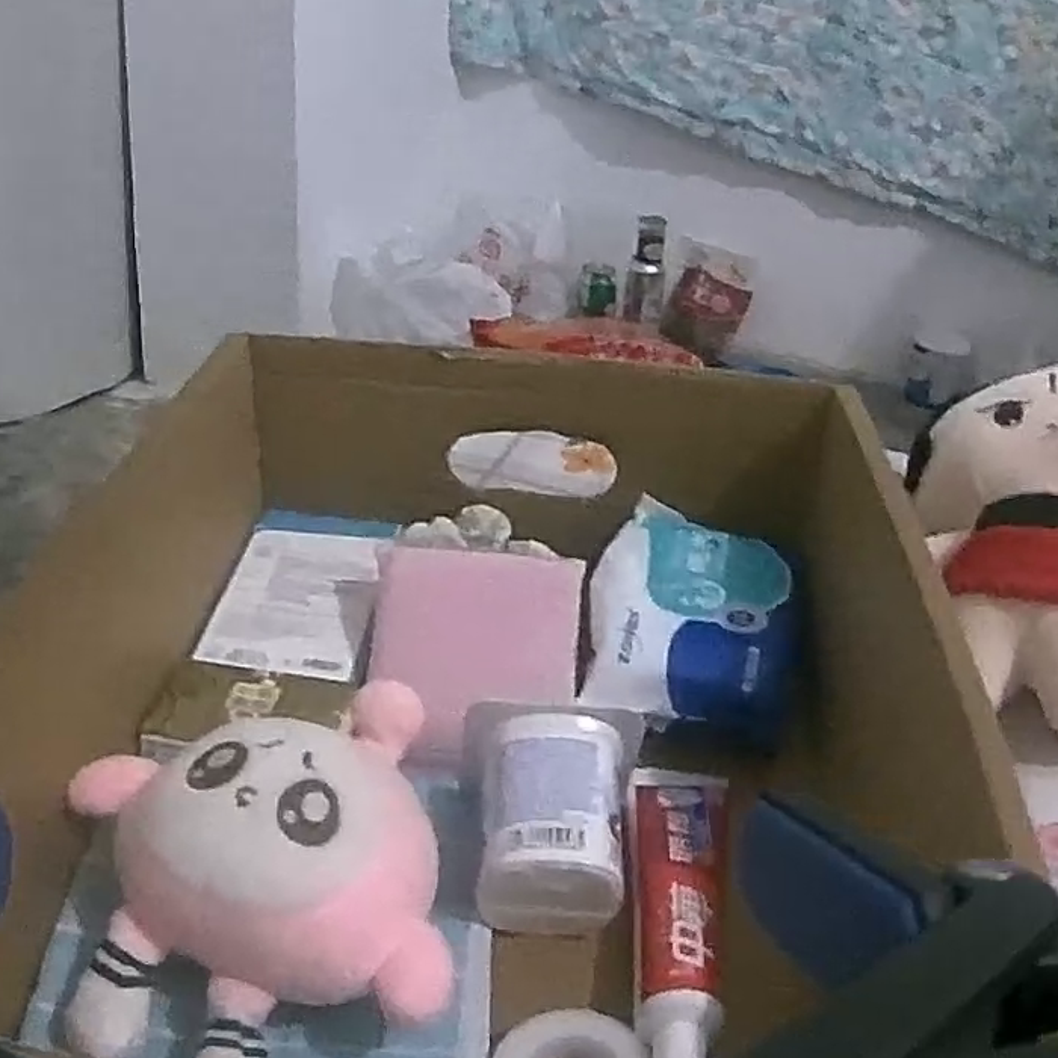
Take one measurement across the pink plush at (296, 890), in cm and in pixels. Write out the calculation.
True size ≈ 9.6 cm
Edge pixels: (119, 911), (437, 874)
Size in the image = √((437 - 119)² + (911 - 874)²) = 320 px
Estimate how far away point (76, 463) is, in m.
1.493
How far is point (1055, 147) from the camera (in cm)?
144.1
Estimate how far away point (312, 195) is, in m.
1.515
